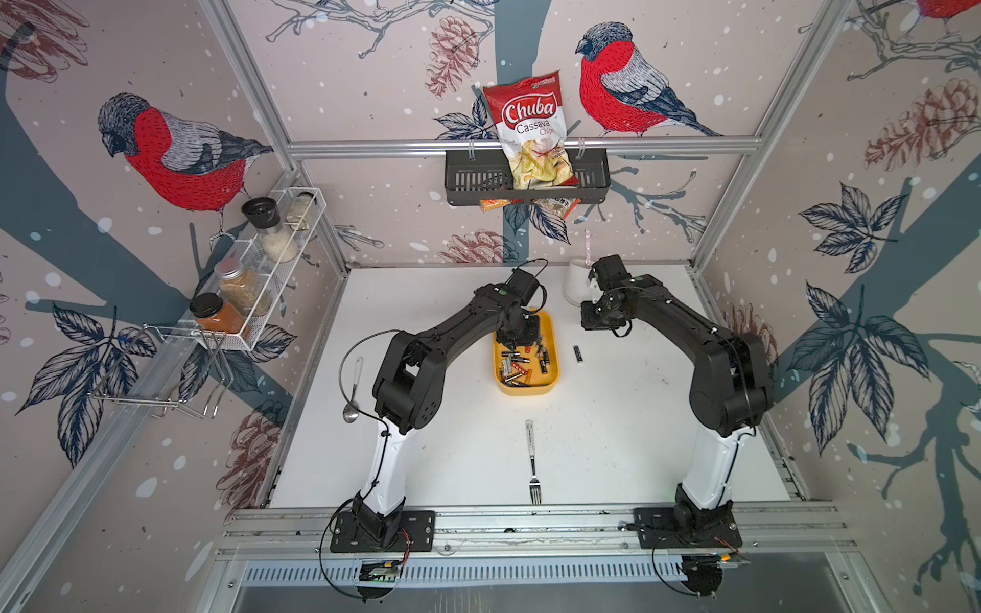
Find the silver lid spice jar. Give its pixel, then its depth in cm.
(239, 285), 65.1 cm
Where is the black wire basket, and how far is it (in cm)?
(481, 180), 108.4 cm
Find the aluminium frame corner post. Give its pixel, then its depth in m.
(285, 138), 0.921 m
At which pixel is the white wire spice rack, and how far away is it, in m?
(243, 286), 0.656 m
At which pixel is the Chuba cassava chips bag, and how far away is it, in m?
(528, 114), 0.833 m
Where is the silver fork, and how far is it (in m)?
(535, 488), 0.801 m
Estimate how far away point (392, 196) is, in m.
1.101
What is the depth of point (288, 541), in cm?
74.4
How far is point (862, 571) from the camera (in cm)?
71.0
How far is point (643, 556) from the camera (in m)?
0.720
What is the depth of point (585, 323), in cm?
86.1
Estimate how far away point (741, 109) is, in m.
0.914
